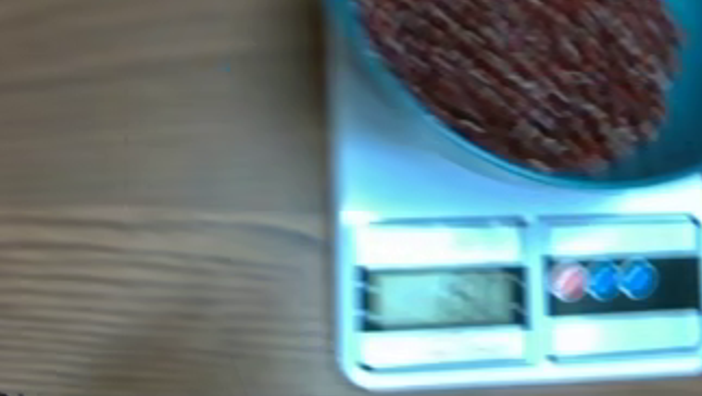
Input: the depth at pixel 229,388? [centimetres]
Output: Along the camera's viewing axis, pixel 229,388 is 27.4 cm out.
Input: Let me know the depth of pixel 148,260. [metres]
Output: The depth of pixel 148,260 is 0.280 m.
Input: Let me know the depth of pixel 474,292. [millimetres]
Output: Pixel 474,292 lies at roughly 272 mm from the camera.
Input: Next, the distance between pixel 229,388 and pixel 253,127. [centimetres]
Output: The segment joining pixel 229,388 and pixel 253,127 has a length of 10.4 cm.
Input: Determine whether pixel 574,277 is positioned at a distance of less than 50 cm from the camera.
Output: Yep
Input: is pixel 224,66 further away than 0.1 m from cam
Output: Yep
